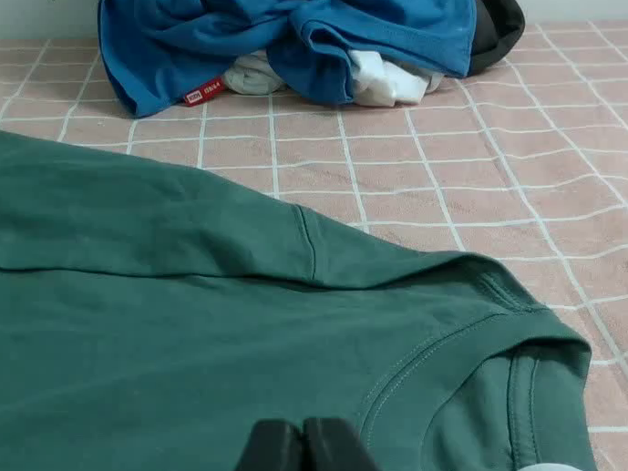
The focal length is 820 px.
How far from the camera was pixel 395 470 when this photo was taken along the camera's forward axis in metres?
0.315

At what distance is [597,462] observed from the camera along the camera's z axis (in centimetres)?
32.3

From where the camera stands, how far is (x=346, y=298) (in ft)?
1.323

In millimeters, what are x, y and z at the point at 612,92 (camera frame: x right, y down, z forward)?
(222, -106, 633)

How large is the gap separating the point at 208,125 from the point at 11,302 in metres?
0.230

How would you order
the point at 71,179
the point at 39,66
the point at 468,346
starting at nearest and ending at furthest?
1. the point at 468,346
2. the point at 71,179
3. the point at 39,66

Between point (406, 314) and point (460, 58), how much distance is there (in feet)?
0.957

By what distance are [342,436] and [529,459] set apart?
0.237m

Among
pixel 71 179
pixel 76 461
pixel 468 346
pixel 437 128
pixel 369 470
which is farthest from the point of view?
pixel 437 128

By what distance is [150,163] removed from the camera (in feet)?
1.580

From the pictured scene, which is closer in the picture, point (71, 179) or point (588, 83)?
point (71, 179)

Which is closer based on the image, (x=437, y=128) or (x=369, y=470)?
(x=369, y=470)

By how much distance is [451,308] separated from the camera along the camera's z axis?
15.23 inches

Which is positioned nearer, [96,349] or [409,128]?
[96,349]

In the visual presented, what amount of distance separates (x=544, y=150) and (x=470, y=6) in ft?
0.453

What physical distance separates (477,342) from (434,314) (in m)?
0.025

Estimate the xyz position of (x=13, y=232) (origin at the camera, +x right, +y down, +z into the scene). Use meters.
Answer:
(-0.165, -0.002, 0.449)

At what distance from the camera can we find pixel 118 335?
38.2cm

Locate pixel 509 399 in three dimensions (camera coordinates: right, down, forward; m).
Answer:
(0.082, 0.069, 0.349)

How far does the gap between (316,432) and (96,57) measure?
67.0cm

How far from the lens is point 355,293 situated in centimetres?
40.6

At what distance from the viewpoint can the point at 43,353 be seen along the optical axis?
0.372 metres

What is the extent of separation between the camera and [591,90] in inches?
25.09
